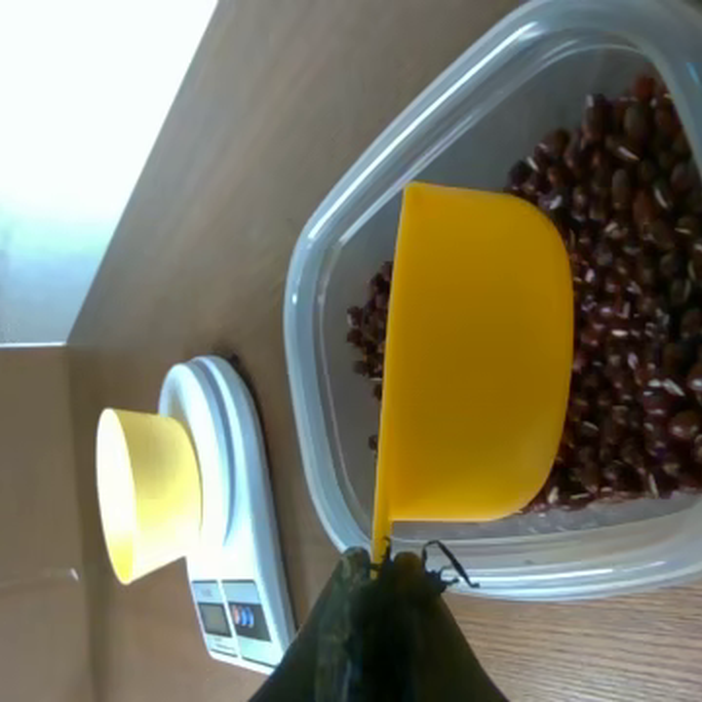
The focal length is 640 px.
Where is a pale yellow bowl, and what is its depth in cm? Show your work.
Location: (145, 449)
Edge pixels: (141, 414), (158, 567)
Apparent size = sqrt((158 - 141)**2 + (567 - 414)**2) = 154 px
True size ~ 10.0 cm
Distance = focal length * true size / apparent size = 640 * 10.0 / 154 = 41.6 cm
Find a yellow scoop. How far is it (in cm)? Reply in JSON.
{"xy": [478, 332], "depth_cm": 9.6}
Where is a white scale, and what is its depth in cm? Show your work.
Location: (234, 572)
Edge pixels: (198, 357), (252, 667)
Apparent size = sqrt((252 - 198)**2 + (667 - 357)**2) = 315 px
True size ~ 21.3 cm
Distance = focal length * true size / apparent size = 640 * 21.3 / 315 = 43.3 cm
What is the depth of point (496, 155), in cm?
16.9
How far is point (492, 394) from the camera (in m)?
0.095
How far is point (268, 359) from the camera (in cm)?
41.8
